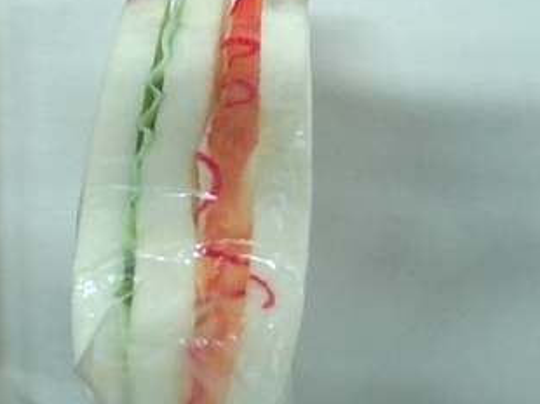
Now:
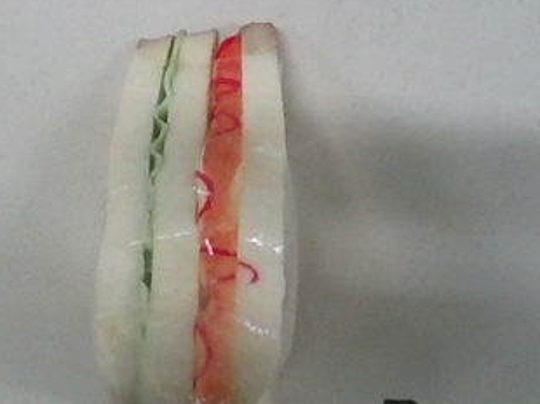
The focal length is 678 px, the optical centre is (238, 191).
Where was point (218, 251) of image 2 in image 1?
moved
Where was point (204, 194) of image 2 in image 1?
moved
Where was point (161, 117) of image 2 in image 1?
moved
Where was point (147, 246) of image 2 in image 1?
moved
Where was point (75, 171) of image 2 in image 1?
hidden
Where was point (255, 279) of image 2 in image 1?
moved
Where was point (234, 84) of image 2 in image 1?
moved
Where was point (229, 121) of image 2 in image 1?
moved
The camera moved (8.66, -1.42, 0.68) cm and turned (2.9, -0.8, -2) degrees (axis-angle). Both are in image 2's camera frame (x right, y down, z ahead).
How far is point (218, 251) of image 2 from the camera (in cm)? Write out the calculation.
Same point in image 1: it moved, so can't triangulate
Estimated depth ≈ 16.6 cm
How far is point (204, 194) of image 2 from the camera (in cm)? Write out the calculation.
Same point in image 1: it moved, so can't triangulate
Estimated depth ≈ 17.2 cm
